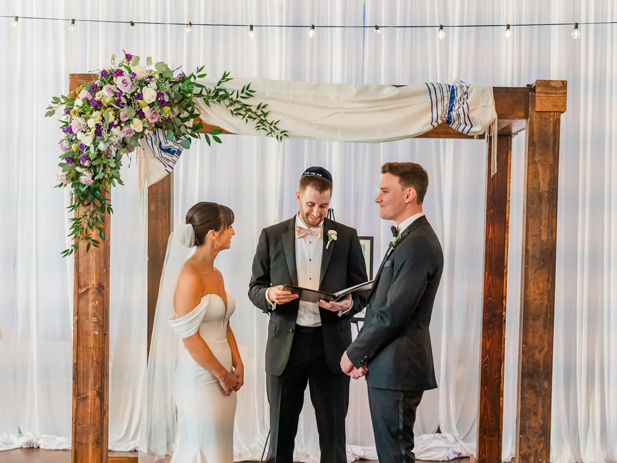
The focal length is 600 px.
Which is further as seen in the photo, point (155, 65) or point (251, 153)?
point (251, 153)

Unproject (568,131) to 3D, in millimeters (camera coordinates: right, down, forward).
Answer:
(1926, -739, 4483)

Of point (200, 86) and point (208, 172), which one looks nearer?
point (200, 86)

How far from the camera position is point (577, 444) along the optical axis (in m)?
4.46

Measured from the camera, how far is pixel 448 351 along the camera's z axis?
4.52 m

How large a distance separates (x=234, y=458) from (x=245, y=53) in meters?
3.00

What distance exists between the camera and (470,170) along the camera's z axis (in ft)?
14.7

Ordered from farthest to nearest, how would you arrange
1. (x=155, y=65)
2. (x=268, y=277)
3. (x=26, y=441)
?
(x=26, y=441), (x=268, y=277), (x=155, y=65)

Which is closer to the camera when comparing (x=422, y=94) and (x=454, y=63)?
(x=422, y=94)

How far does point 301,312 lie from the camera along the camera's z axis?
10.7 feet

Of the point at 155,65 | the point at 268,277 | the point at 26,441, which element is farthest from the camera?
the point at 26,441

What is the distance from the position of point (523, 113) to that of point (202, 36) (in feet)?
8.42

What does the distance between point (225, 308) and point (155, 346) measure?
41 cm

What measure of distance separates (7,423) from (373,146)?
340 centimetres

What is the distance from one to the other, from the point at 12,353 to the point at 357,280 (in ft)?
9.11

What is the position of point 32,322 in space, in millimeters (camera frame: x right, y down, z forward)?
(-2042, 674, 4427)

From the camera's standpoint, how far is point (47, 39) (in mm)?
4467

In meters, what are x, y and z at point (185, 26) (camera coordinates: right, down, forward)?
(-0.93, -1.54, 4.51)

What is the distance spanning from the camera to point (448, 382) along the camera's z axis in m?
4.50

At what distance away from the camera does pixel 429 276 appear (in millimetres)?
2814

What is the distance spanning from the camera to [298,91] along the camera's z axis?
9.53 feet

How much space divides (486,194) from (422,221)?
1.15m

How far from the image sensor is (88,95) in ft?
9.01
